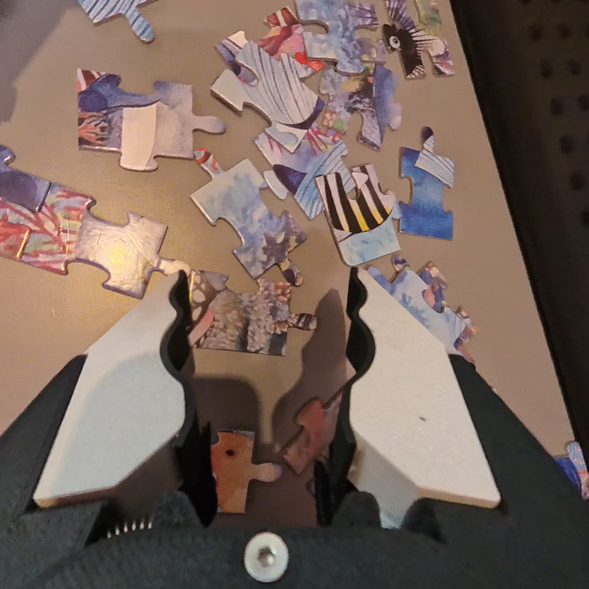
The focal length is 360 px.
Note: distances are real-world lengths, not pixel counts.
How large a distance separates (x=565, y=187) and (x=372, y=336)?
18.4cm

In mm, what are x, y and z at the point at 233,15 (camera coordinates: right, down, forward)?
(-31, -134, 177)

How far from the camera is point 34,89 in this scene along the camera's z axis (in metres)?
0.14

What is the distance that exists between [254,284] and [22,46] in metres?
0.13

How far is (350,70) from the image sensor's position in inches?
7.60

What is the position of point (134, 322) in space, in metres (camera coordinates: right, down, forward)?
(-0.046, 0.008, 0.099)

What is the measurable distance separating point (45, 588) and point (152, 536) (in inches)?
0.54

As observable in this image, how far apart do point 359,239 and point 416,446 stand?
0.424ft

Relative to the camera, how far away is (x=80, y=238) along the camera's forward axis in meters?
0.14

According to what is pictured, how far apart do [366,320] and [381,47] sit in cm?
17.3

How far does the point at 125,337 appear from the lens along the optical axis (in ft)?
0.30

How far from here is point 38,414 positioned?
0.07 meters

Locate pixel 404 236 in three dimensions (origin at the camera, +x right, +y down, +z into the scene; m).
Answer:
(0.057, -0.029, 0.195)

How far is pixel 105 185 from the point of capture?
147mm

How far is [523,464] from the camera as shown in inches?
2.64

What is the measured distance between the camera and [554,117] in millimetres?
214

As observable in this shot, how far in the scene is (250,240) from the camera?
16.5 cm

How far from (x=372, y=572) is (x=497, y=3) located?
10.86 inches
